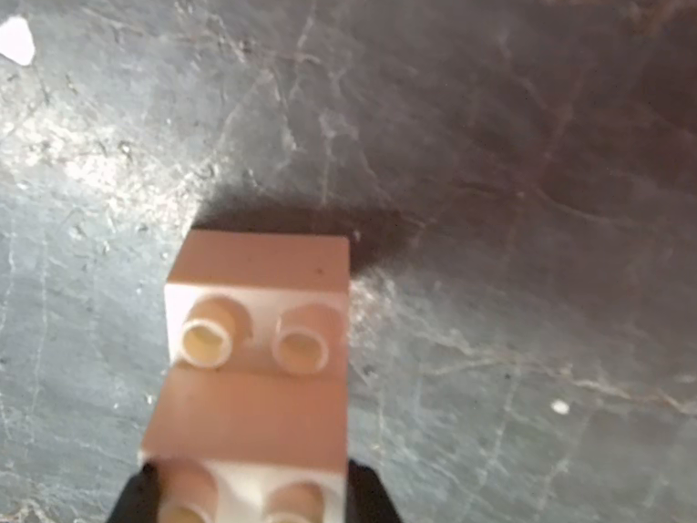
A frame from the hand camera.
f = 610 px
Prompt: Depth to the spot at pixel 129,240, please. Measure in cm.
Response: I'd estimate 12.1 centimetres.

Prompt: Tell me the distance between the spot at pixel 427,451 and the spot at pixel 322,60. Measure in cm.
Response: Straight line: 8.3 centimetres.

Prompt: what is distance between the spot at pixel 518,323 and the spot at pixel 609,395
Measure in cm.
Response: approx 2.3 centimetres

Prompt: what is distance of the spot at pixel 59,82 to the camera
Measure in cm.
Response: Roughly 10.5 centimetres.

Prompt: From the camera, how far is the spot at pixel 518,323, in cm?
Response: About 12.9 centimetres from the camera.

